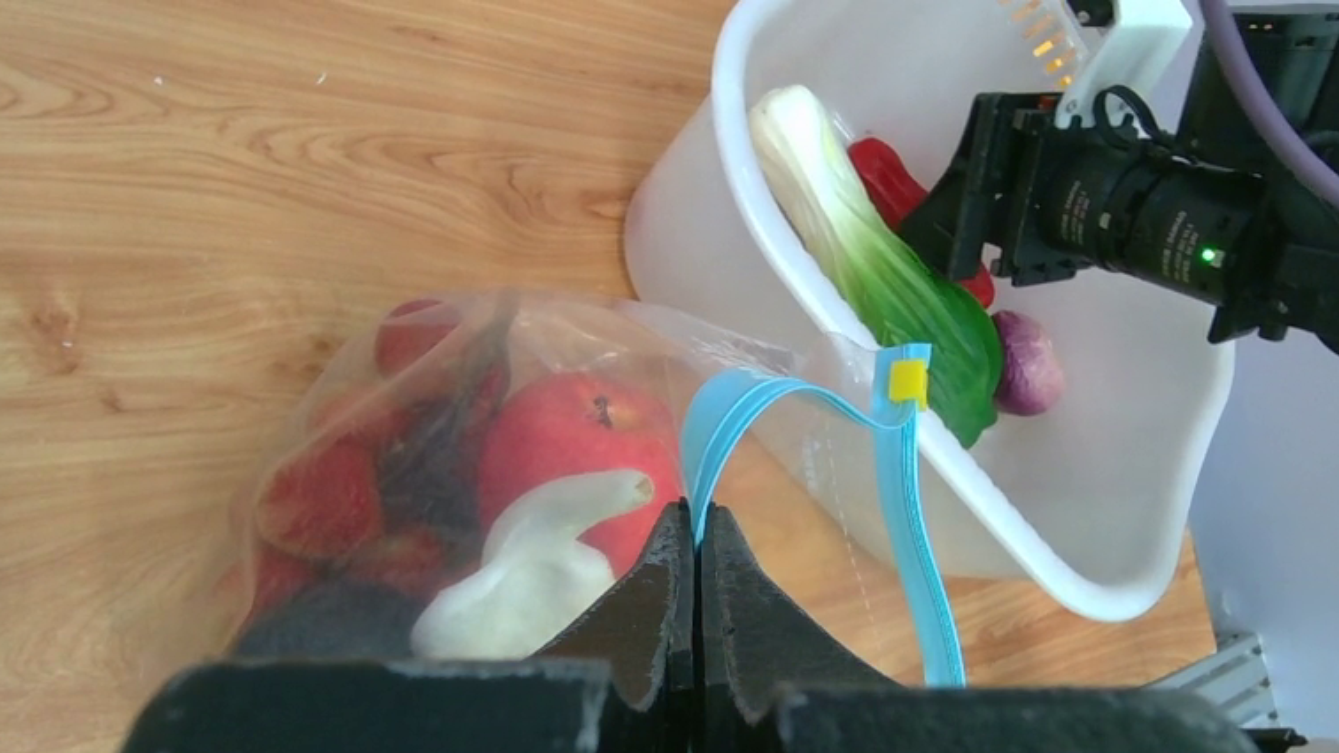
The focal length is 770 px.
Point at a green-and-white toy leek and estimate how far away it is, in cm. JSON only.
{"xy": [914, 309], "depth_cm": 43.8}
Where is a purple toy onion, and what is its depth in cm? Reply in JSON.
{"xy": [1028, 390], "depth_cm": 50.2}
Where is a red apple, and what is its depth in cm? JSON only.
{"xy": [580, 424], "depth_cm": 24.8}
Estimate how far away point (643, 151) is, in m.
0.443
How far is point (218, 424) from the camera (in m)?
0.308
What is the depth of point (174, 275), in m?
0.309
